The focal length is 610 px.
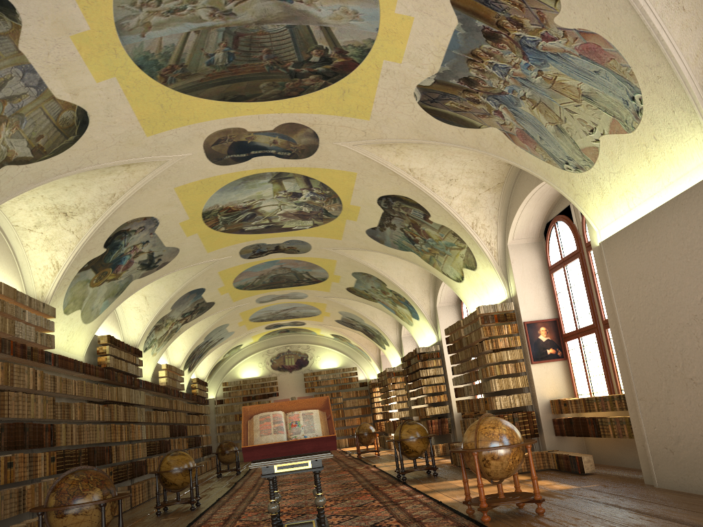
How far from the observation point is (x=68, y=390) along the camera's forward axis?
13.9 meters

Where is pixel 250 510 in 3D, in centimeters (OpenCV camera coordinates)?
(-209, 490, 1267)

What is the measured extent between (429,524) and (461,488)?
12.2ft

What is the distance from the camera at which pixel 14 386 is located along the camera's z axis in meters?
11.3

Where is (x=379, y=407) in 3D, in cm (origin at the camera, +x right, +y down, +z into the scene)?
(169, 806, 3707)

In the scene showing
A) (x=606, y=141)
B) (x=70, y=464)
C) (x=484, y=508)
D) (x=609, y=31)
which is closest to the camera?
(x=609, y=31)

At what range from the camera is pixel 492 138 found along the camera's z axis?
1098 centimetres

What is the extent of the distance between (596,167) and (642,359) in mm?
3090

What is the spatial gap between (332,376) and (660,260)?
30.8 m

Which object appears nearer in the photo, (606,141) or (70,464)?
(606,141)

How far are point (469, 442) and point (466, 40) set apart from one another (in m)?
5.88

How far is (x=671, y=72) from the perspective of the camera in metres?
7.40

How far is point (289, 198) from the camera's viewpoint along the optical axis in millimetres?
16163

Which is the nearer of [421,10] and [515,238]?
[421,10]

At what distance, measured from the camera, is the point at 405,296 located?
74.2 ft

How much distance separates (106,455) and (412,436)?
8125mm

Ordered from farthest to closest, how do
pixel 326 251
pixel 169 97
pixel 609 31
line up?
pixel 326 251 > pixel 169 97 > pixel 609 31

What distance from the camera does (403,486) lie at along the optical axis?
13.4m

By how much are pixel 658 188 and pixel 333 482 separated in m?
11.4

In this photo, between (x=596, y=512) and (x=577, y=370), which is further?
(x=577, y=370)

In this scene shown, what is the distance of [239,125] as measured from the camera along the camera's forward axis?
39.4ft

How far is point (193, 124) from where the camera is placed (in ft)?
38.0

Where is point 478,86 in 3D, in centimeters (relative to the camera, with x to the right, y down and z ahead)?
(205, -306, 986)
